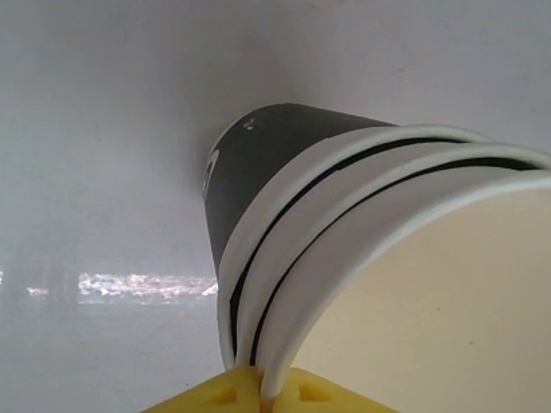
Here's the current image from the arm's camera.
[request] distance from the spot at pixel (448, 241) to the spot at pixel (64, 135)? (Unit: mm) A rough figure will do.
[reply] 148 mm.
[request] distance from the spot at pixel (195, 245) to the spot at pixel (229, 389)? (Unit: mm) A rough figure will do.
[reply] 155 mm.
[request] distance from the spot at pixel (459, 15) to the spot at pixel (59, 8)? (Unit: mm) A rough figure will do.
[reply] 171 mm.
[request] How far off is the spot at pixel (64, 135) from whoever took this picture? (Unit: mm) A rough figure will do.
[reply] 200 mm.
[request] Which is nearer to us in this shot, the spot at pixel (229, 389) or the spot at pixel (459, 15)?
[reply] The spot at pixel (229, 389).
